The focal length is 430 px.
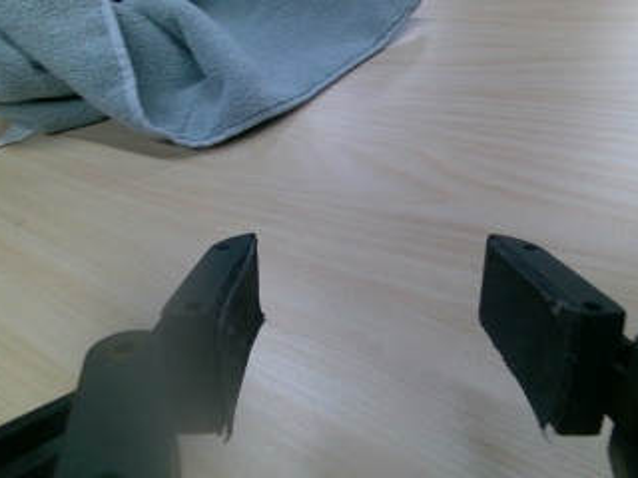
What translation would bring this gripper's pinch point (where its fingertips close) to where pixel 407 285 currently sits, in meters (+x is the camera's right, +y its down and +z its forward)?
(0.021, 0.011, 0.052)

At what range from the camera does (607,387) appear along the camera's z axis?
66 millimetres

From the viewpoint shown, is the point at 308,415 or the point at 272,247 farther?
the point at 272,247

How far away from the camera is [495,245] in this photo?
0.09 metres

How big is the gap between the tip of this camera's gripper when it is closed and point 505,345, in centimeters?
3.9

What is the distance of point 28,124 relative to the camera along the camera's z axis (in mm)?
296

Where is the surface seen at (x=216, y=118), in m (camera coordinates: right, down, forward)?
(-0.060, -0.071, 0.258)

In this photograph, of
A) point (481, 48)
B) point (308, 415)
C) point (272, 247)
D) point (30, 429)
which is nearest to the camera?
point (30, 429)

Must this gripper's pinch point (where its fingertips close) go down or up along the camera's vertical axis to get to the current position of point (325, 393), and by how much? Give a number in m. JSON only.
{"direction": "down", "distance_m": 0.045}

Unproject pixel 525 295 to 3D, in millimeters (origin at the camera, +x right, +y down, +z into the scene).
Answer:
(37, 10, 76)

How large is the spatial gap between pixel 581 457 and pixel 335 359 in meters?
0.08

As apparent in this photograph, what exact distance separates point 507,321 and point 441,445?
0.06 meters

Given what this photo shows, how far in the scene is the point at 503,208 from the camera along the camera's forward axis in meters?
0.18

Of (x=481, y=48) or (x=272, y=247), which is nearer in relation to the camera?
(x=272, y=247)

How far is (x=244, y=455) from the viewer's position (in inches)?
5.33

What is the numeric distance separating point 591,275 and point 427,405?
0.08m

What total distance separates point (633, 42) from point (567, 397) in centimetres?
25.7

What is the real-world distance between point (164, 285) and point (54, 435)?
0.419 feet

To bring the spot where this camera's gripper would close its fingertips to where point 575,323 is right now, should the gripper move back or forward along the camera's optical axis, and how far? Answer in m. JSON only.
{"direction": "back", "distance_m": 0.048}

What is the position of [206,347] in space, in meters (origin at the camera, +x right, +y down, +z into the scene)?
(-0.018, 0.017, 0.069)

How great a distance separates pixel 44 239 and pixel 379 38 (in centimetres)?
23.1

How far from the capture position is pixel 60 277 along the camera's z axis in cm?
20.5

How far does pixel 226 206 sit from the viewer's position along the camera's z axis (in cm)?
21.5

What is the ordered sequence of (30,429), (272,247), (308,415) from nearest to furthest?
(30,429) → (308,415) → (272,247)

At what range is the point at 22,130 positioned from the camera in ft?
1.00

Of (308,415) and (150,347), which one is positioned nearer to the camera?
(150,347)

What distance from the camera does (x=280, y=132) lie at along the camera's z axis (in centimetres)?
24.6
